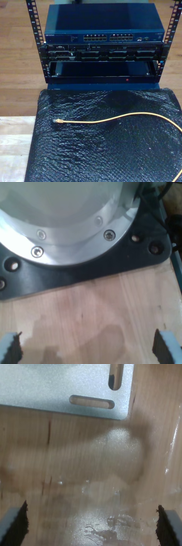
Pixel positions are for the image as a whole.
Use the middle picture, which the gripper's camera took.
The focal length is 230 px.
From the viewpoint of this photo, the spot at pixel (53, 349) is 17.4 cm away.
The real-world distance between the spot at pixel (90, 320) and the black base plate at pixel (85, 269) is approximately 4.0 cm.
The actual distance between the spot at pixel (158, 296) and the spot at pixel (24, 211) is close to 12.4 cm.
